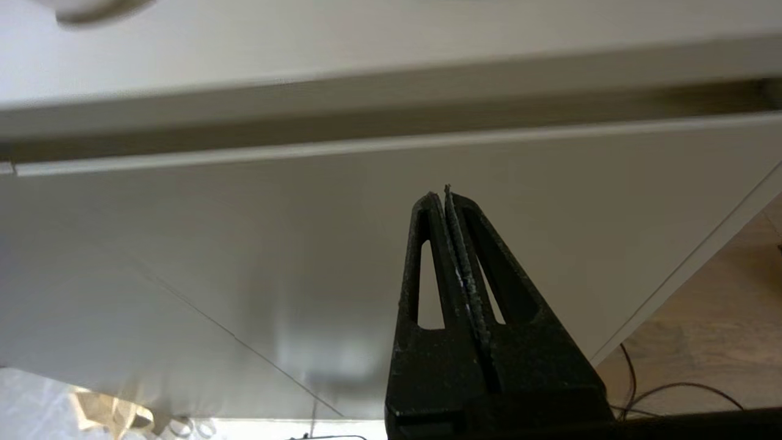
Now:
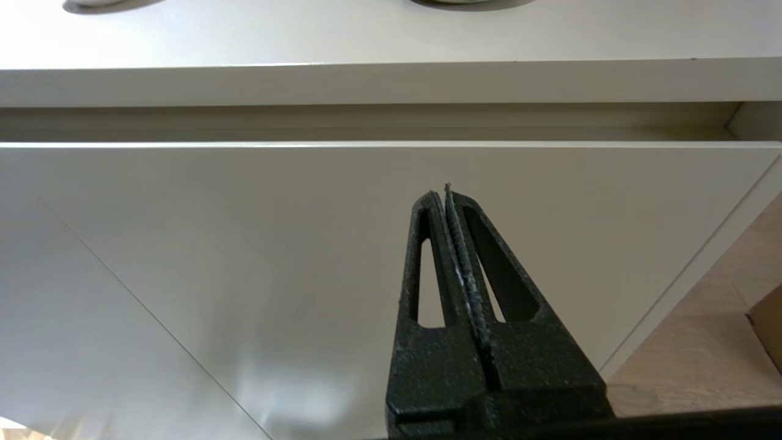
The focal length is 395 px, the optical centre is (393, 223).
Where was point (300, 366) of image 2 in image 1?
[334, 331]
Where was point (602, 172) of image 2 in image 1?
[617, 147]
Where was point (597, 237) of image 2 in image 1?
[613, 207]
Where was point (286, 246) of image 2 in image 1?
[308, 233]
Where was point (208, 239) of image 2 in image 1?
[235, 231]
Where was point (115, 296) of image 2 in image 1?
[158, 283]
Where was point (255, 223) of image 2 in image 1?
[277, 215]
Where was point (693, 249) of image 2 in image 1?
[714, 211]
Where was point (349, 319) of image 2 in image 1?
[375, 291]
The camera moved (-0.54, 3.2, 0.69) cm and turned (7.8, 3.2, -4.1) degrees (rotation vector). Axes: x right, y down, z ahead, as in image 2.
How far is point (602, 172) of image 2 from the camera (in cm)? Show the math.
In image 1: (617, 147)
Lens distortion: small
Corrected for the turn = (617, 147) rotated by (-7.8, -3.2, 4.1) degrees = (589, 218)
Parallax in y = 218 - 172 = 46 px
Pixels from centre = 218 - 223 = -5 px
Depth = (focal length × move down - pixels from centre × move ahead) / parallax = (395 × 3.2 - (-5) × 0.69) / 46 = (1264 - (-3.45)) / 46 = 1267.45 / 46 = 27.6 cm
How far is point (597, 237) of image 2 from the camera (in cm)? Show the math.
In image 1: (613, 207)
Lens distortion: small
Corrected for the turn = (613, 207) rotated by (-7.8, -3.2, 4.1) degrees = (585, 275)
Parallax in y = 275 - 237 = 38 px
Pixels from centre = 275 - 223 = 52 px
Depth = (focal length × move down - pixels from centre × move ahead) / parallax = (395 × 3.2 - 52 × 0.69) / 38 = (1264 - 35.88) / 38 = 1228.12 / 38 = 32.3 cm
